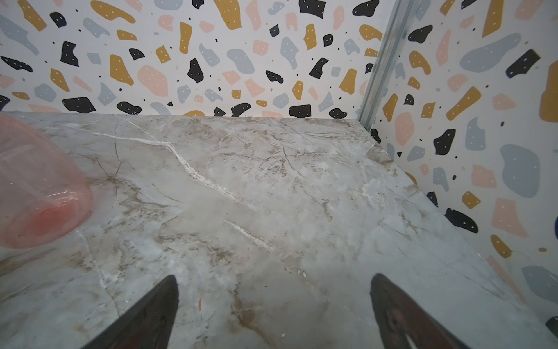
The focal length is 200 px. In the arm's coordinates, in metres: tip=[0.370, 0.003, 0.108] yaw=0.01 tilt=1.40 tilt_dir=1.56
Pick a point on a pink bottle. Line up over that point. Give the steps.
Pink bottle: at (45, 192)
Going straight down, the gripper lands at: (266, 348)
Offset right in the picture ≈ -0.214 m
Offset up in the picture ≈ 0.090 m
Picture right, in the arm's axes = (cos(yaw), sin(yaw)) = (cos(0.01), sin(0.01)) = (1.000, 0.010)
Picture up, in the arm's axes = (-sin(yaw), cos(yaw)) = (-0.010, 1.000)
Move = offset right · picture right + offset up · picture up = -0.214 · (1.000, 0.010) + 0.090 · (-0.010, 1.000) = (-0.215, 0.088) m
Target = tip + move = (0.370, 0.003) + (-0.215, 0.088) = (0.155, 0.091) m
Distance to move = √((-0.215)² + 0.088²) = 0.232 m
Lined up to begin with (within 0.02 m)? 0.232 ≥ 0.02, so no
